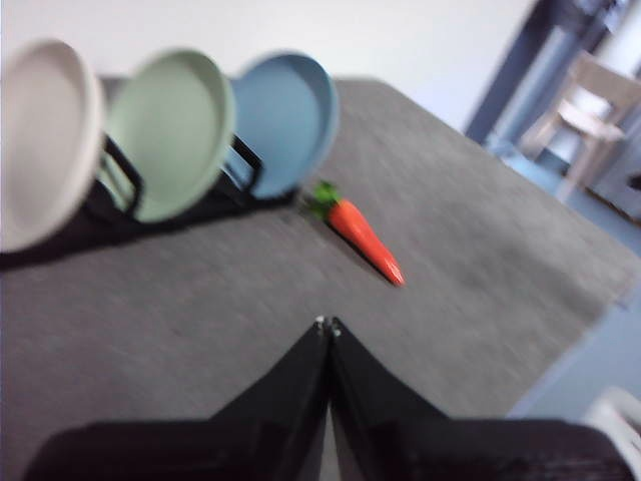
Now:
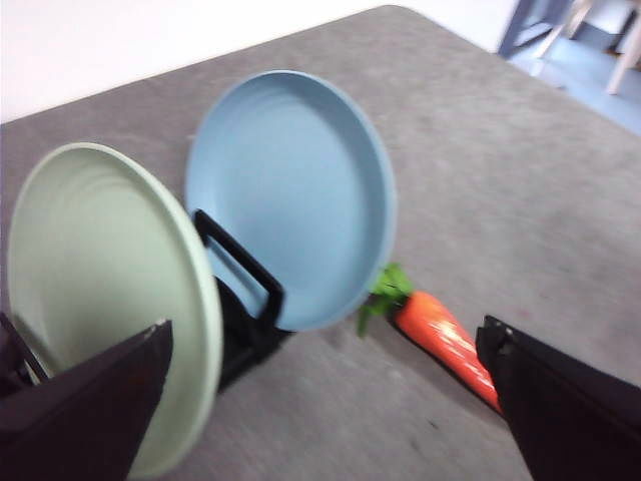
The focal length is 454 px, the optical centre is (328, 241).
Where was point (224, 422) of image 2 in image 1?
[209, 236]
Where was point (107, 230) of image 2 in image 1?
[171, 100]
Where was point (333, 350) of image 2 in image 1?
[284, 224]
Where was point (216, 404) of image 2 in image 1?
[206, 227]
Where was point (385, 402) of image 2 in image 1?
[311, 252]
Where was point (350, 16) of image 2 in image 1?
[341, 76]
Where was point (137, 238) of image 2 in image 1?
[188, 103]
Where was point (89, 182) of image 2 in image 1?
[169, 72]
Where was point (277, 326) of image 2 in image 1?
[253, 193]
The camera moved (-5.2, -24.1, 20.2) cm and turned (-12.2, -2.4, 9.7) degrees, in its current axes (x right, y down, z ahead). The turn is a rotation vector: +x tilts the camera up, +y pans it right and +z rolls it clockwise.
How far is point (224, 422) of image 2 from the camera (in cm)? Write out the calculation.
Match in image 1: (209, 236)
Lens distortion: small
Corrected for the turn = (209, 236) rotated by (12.2, 2.4, -9.7) degrees = (219, 158)
Parallax in y = 158 - 422 = -264 px
Pixels from centre = 158 - 241 = -83 px
Depth = (focal length * move down - pixels from centre * move ahead) / parallax = (454 * (-24.1) - (-83) * 20.2) / (-264) = (-10941.4 - (-1676.6)) / (-264) = -9264.8 / (-264) = 35.1 cm
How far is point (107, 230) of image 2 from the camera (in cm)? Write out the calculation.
Match in image 1: (171, 100)
Lens distortion: small
Corrected for the turn = (171, 100) rotated by (12.2, 2.4, -9.7) degrees = (148, 19)
Parallax in y = 19 - 230 = -211 px
Pixels from centre = 19 - 241 = -222 px
Depth = (focal length * move down - pixels from centre * move ahead) / parallax = (454 * (-24.1) - (-222) * 20.2) / (-211) = (-10941.4 - (-4484.4)) / (-211) = -6457 / (-211) = 30.6 cm
